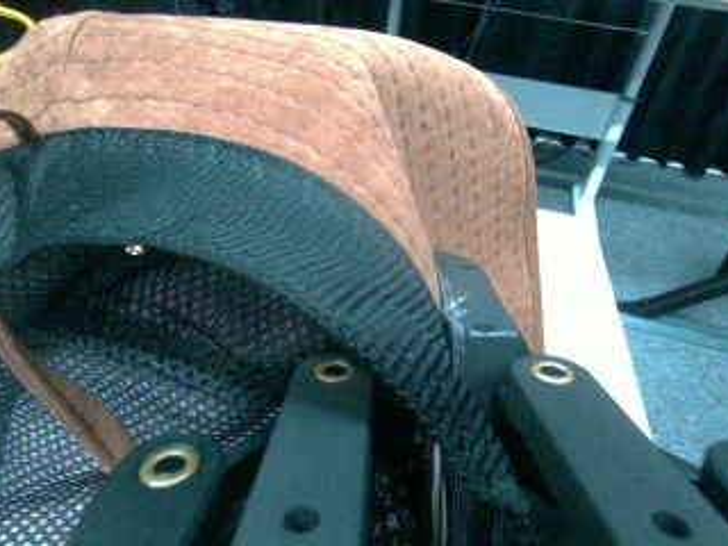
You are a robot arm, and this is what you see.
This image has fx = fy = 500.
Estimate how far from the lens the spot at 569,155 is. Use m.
Close to 2.00 metres.
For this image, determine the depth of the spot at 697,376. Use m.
I'd say 1.16 metres.
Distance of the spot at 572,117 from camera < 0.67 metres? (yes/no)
no
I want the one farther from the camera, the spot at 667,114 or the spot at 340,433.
My answer is the spot at 667,114.
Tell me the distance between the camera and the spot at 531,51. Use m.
I'd say 1.85 metres.
